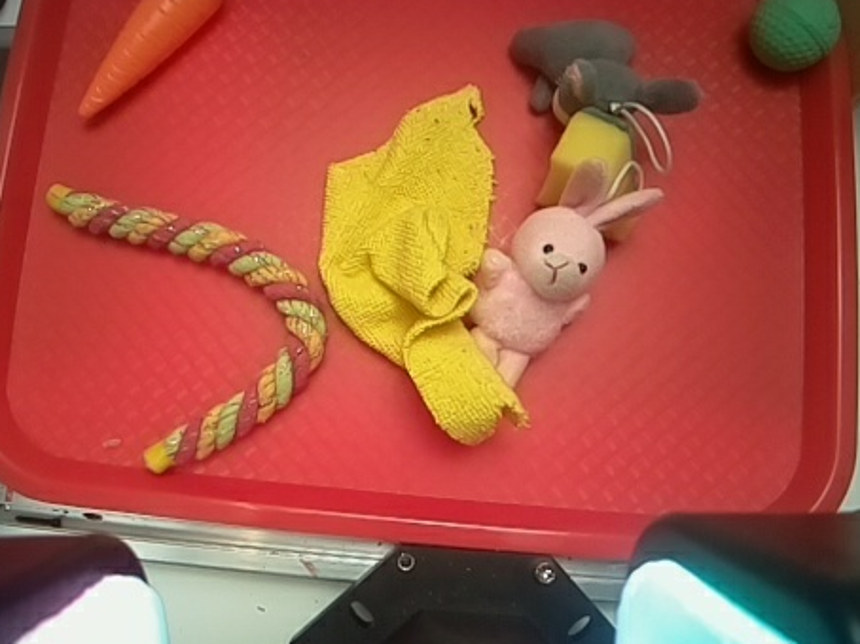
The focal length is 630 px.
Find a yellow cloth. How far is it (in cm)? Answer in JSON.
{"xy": [408, 205], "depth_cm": 27.6}
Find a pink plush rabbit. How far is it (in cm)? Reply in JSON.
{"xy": [529, 290], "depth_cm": 26.3}
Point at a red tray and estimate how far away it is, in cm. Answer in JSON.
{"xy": [698, 391], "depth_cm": 28.2}
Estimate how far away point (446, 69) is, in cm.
30.1
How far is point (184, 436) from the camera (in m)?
0.282
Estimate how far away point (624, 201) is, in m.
0.263
